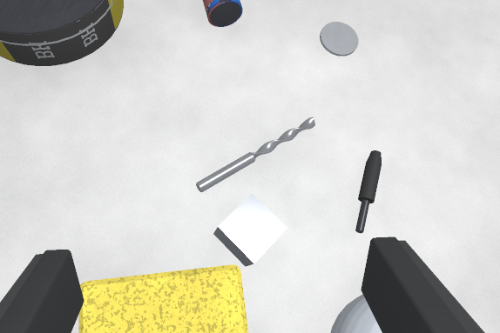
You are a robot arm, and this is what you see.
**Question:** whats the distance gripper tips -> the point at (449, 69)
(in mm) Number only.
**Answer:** 218

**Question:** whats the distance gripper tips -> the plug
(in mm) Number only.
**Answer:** 125

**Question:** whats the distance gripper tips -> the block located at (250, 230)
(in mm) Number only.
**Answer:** 68

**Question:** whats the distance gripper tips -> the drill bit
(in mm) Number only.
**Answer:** 103

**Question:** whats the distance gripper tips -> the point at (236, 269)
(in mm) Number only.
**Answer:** 51

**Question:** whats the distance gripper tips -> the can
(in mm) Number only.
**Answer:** 154

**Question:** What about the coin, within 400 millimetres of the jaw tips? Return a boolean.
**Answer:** true

